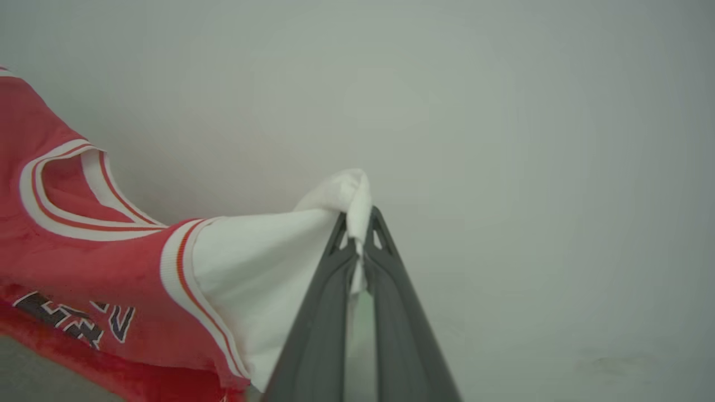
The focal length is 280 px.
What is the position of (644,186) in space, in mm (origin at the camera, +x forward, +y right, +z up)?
(251, 280, 10)

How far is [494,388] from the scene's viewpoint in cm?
38.6

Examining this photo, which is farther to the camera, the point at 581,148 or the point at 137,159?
the point at 137,159

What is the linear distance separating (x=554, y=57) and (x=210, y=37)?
31.2 cm

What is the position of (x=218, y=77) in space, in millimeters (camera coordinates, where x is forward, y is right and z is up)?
(272, -138, 120)

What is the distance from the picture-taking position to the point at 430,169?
0.277 meters

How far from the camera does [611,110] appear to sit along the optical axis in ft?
0.762

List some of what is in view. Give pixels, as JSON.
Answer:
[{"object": "garment", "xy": [84, 262]}]

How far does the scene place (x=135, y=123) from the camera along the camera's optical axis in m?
0.305

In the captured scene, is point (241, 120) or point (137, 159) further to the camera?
point (137, 159)

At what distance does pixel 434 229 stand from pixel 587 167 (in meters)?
0.156

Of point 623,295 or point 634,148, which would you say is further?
point 623,295

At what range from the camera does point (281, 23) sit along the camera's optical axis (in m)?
0.245

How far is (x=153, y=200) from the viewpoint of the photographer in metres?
0.344

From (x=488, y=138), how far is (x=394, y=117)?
3.60 inches

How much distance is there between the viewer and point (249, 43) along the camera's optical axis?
0.256m

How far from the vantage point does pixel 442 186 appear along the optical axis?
0.281 m

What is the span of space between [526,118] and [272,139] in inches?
9.75
